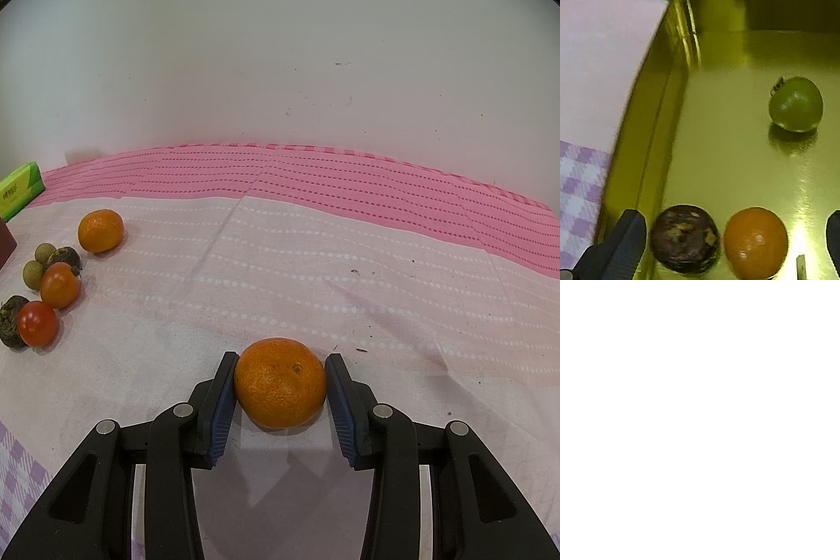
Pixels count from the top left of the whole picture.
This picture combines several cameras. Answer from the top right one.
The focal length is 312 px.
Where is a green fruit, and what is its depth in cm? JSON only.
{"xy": [796, 104], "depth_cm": 19.4}
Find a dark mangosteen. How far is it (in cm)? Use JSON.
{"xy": [686, 238], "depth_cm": 15.8}
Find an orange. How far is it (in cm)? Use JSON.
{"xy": [756, 245], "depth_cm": 14.6}
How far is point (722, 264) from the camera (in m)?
0.169
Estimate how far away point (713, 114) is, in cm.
22.7
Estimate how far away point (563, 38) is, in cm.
30.5
